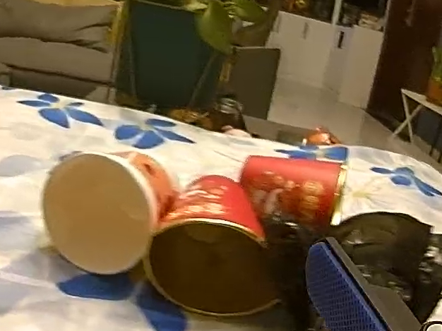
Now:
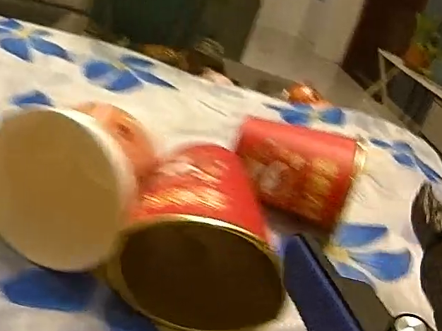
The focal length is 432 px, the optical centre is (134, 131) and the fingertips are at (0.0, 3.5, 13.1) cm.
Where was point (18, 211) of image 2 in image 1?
[71, 233]
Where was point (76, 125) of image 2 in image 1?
[112, 163]
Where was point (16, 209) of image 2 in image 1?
[69, 232]
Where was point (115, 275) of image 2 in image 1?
[146, 272]
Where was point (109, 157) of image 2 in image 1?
[138, 186]
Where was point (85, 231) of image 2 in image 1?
[124, 246]
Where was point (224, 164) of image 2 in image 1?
[226, 187]
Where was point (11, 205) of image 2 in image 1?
[65, 230]
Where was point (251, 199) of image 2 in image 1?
[244, 210]
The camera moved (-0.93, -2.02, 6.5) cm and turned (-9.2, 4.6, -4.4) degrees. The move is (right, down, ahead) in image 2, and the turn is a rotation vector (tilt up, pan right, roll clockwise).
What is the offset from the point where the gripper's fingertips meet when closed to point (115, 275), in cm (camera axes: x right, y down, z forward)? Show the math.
In image 1: (146, 272)
Lens distortion: small
Corrected for the turn = (146, 272) rotated by (9.2, -4.6, 4.4) degrees = (104, 198)
Parallax in y = 198 − 275 = -77 px
Pixels from centre = 198 − 131 = 67 px
Depth = (focal length × move down − pixels from centre × move ahead) / parallax = (432 × (-2.02) − 67 × 6.5) / (-77) = (-872.64 − 435.5) / (-77) = -1308.14 / (-77) = 17.0 cm
Right of the camera ≈ -0.8 cm
Down from the camera ≈ 5.9 cm
From the fingertips = (right, down, depth) − fingertips = (-0.8, 5.9, 17.0) − (0.0, 3.5, 13.1) = (-0.8, 2.4, 3.9) cm
Would the fingertips close on that exact spot? no
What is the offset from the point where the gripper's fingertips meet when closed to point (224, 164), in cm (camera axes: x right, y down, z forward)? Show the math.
In image 1: (226, 187)
Lens distortion: small
Corrected for the turn = (226, 187) rotated by (9.2, -4.6, 4.4) degrees = (188, 122)
Parallax in y = 122 − 164 = -42 px
Pixels from centre = 122 − 131 = -9 px
Depth = (focal length × move down − pixels from centre × move ahead) / parallax = (432 × (-2.02) − (-9) × 6.5) / (-42) = (-872.64 − (-58.5)) / (-42) = -814.14 / (-42) = 19.4 cm
Right of the camera = (x − centre x) × depth / focal length = (224 − 134) × 19.4 / 432 = 4.0 cm
Down from the camera = (y − centre y) × depth / focal length = (164 − 131) × 19.4 / 432 = 1.5 cm
From the fingertips = (right, down, depth) − fingertips = (4.0, 1.5, 19.4) − (0.0, 3.5, 13.1) = (4.0, -2.0, 6.3) cm
Would the fingertips close on that exact spot? no
